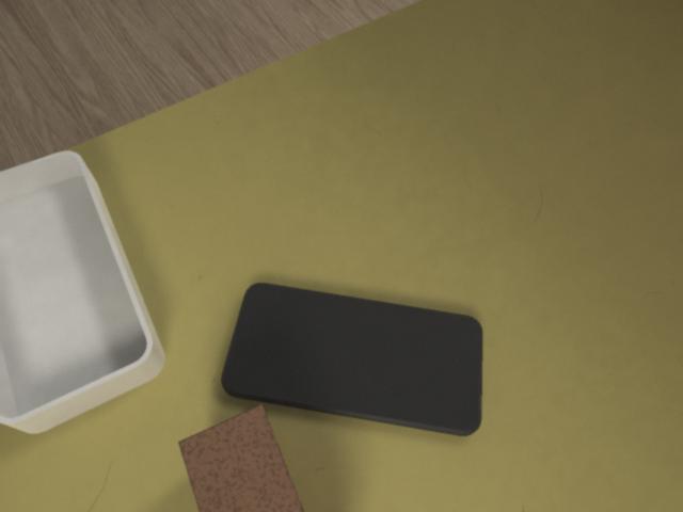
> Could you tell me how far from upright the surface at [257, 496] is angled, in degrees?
90
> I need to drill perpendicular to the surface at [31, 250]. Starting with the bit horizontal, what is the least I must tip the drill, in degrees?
90
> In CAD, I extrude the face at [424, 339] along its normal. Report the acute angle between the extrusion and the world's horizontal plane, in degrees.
90
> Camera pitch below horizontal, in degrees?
60
